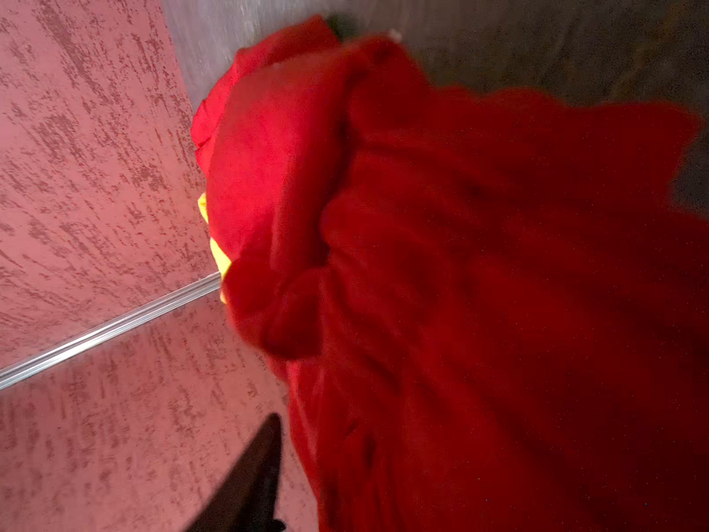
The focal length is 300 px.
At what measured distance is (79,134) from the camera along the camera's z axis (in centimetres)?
45.5

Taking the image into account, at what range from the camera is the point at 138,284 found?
790 mm

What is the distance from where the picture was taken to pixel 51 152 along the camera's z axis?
0.450 meters

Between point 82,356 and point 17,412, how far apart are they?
6.40 inches

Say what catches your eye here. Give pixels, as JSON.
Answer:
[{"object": "red fabric", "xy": [480, 277]}]

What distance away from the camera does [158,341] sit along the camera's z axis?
86.5 centimetres

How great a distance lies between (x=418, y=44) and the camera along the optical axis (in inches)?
3.35

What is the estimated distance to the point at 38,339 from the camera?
733mm

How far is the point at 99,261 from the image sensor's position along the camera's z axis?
0.657 meters

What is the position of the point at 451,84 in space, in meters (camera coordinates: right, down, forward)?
(0.027, -0.047, 0.082)

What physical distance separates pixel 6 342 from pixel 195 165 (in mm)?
606

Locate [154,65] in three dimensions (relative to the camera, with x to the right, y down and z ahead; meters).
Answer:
(-0.308, -0.290, 0.445)

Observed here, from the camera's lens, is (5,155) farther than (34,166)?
No

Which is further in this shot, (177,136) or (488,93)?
(177,136)

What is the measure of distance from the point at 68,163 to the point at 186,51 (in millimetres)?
302

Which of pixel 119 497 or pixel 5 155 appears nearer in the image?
pixel 5 155

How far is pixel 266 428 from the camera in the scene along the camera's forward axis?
0.078 meters

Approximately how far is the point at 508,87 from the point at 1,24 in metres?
0.561
